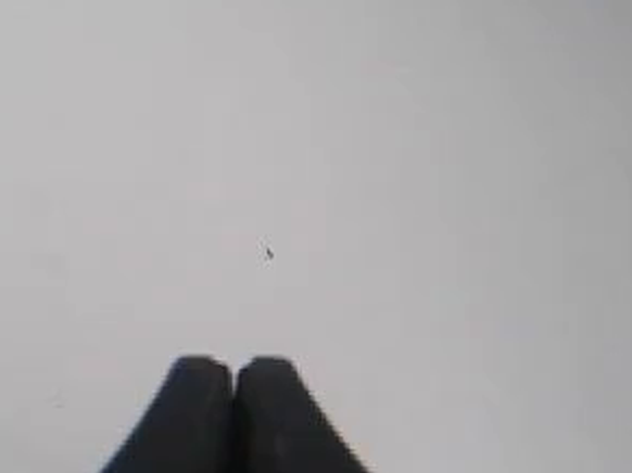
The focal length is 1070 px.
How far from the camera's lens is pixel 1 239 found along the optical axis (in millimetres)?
433

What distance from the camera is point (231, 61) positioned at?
1.877ft

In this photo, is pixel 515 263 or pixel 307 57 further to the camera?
pixel 307 57

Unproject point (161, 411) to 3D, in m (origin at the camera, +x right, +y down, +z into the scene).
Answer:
(-0.015, 0.017, 0.101)

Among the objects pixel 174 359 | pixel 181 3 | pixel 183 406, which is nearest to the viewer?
pixel 183 406

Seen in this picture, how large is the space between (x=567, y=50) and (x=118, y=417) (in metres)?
0.359

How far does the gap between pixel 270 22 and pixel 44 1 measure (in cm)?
13.7

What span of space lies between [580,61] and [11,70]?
307 mm

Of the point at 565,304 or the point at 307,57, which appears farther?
the point at 307,57

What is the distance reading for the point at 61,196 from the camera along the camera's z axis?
1.509 feet

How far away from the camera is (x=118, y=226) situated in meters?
0.445

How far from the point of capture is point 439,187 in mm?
487

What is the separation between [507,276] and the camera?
43.9 centimetres

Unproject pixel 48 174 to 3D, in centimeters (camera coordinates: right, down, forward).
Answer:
(-12.0, -2.8, 47.3)

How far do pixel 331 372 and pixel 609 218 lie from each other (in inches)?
6.37

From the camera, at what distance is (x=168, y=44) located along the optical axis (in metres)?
0.584

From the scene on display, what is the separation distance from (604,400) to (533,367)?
0.086 ft

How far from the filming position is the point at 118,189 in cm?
46.7

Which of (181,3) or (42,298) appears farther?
(181,3)

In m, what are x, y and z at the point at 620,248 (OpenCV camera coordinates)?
(0.125, 0.005, 0.460)

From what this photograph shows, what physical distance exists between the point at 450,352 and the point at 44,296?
0.507 feet

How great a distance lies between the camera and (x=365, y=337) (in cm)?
40.3

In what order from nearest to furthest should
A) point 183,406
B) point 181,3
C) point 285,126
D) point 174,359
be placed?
1. point 183,406
2. point 174,359
3. point 285,126
4. point 181,3
